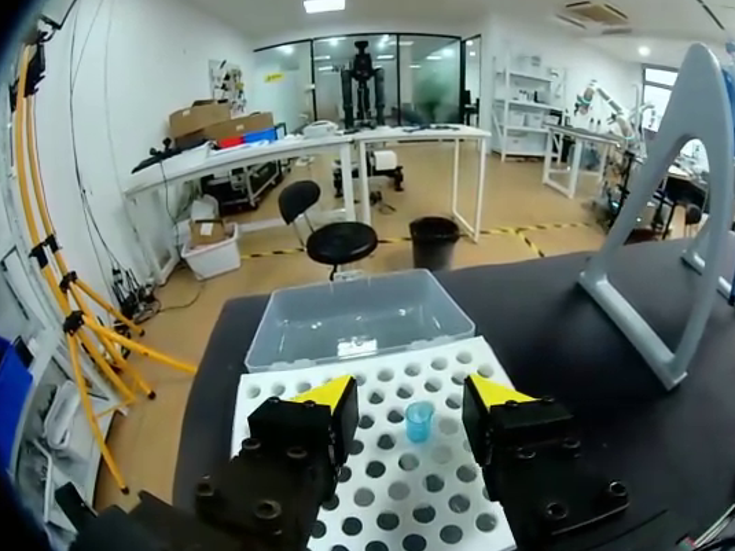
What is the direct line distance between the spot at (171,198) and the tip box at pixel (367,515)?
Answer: 2.90 meters
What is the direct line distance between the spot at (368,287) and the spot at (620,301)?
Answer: 0.25 meters
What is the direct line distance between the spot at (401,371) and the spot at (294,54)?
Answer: 5.89 meters
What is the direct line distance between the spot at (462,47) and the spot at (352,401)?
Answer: 6.19 meters
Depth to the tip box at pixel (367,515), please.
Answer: 0.08 meters
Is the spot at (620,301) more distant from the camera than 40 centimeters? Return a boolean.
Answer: false
